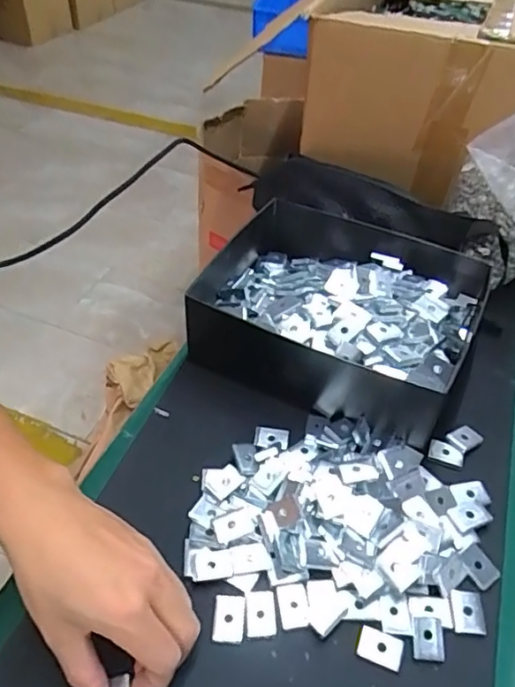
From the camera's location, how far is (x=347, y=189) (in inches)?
24.32

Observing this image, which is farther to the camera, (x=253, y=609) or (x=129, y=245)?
(x=129, y=245)

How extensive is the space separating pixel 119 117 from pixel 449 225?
7.958 feet

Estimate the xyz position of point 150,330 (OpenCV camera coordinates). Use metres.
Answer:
(-0.313, -0.039, 1.696)

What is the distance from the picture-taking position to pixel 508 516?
45.4 cm

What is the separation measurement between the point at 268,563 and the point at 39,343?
1390 millimetres

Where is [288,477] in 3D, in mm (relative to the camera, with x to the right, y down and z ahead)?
(24, 104, 455)

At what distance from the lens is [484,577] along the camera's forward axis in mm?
421

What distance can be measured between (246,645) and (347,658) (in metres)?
0.066

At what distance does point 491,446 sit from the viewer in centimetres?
49.6

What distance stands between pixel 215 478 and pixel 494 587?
21.7 cm

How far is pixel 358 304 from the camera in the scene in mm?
509

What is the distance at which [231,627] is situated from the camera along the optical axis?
1.276 ft

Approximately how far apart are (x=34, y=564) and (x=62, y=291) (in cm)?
151.7

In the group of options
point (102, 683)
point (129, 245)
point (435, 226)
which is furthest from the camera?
point (129, 245)

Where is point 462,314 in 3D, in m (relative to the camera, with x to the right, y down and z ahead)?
(0.194, -0.028, 0.555)

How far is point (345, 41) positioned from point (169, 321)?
1.117 meters

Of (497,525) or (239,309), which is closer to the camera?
(497,525)

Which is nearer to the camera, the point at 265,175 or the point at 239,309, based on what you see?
the point at 239,309

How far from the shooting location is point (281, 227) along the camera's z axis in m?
0.630

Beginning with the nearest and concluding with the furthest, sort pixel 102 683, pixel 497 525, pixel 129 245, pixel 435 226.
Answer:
pixel 102 683
pixel 497 525
pixel 435 226
pixel 129 245

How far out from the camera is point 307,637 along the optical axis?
1.274 ft

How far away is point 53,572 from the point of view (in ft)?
1.076
